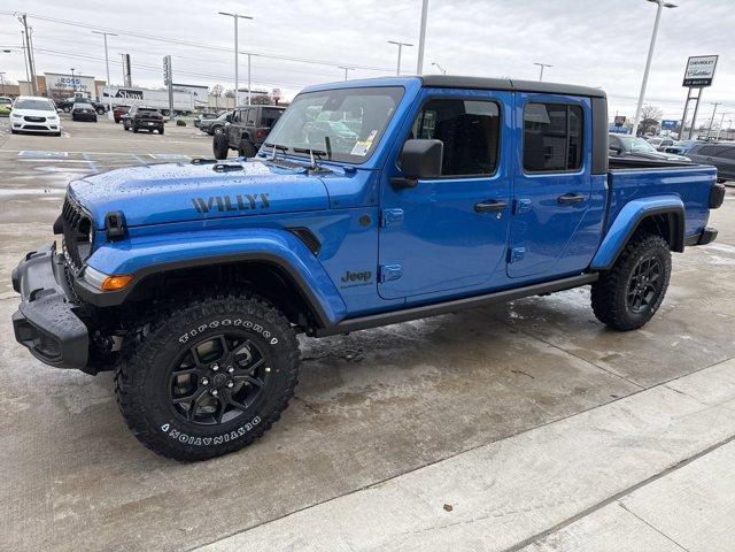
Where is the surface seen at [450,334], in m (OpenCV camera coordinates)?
(0.69, 0.48, 4.59)

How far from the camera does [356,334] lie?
4547 mm

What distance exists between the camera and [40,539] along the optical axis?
7.28 feet

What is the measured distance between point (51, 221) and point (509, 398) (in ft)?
23.1

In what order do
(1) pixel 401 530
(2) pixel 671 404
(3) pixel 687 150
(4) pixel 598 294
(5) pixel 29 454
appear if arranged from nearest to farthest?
(1) pixel 401 530 < (5) pixel 29 454 < (2) pixel 671 404 < (4) pixel 598 294 < (3) pixel 687 150

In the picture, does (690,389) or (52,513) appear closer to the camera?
(52,513)

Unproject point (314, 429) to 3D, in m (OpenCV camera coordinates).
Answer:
(-0.30, 0.86, 3.11)

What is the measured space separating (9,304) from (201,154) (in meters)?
16.3

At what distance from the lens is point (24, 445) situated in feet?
9.29

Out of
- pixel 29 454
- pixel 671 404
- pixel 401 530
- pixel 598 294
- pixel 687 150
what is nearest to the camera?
pixel 401 530

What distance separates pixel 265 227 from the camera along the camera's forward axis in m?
2.69

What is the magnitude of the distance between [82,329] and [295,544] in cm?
128

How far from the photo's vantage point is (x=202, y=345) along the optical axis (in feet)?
8.77

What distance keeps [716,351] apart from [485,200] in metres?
2.56

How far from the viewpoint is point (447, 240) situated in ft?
10.9

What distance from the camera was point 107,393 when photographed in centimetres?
339

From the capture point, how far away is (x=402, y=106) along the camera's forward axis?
3104 mm

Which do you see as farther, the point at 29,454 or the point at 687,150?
the point at 687,150

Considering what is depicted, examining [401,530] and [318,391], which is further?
[318,391]

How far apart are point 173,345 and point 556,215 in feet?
8.74

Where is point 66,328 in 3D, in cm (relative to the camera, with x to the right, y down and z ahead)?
(-130, 23, 240)

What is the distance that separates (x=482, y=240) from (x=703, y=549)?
1934 millimetres

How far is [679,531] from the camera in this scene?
94.1 inches
